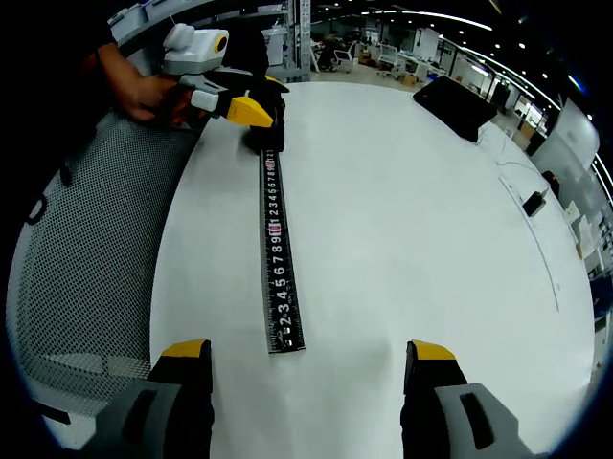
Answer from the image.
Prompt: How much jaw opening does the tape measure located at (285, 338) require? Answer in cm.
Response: About 2.4 cm across.

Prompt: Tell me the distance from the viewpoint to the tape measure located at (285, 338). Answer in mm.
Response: About 130 mm.

